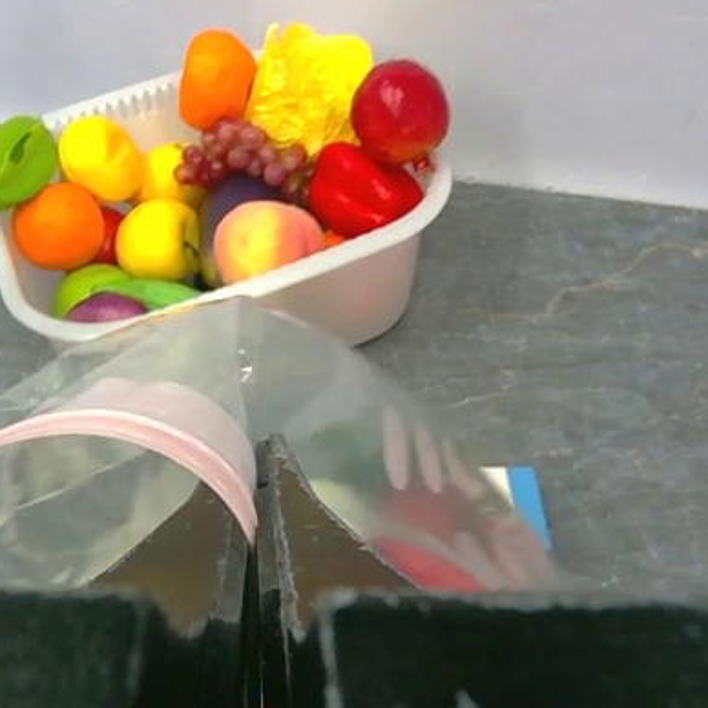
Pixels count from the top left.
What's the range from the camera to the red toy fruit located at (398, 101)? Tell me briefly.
The camera is 54.6cm from the red toy fruit located at (398, 101).
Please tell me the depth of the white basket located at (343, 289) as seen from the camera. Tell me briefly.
Roughly 55.1cm.
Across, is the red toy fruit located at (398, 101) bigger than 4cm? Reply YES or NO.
YES
